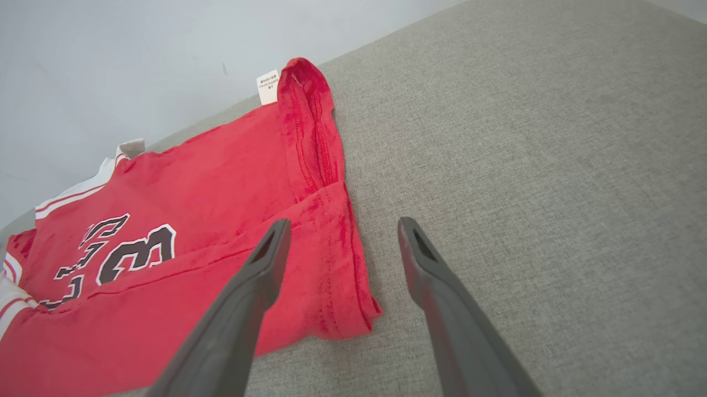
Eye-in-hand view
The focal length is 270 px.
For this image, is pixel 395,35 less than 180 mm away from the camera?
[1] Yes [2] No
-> [2]
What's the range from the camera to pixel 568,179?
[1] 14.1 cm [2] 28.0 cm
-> [1]
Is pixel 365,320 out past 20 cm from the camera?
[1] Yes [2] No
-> [2]
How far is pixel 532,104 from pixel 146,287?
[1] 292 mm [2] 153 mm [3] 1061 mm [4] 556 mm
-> [1]
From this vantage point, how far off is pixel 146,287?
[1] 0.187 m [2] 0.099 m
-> [1]
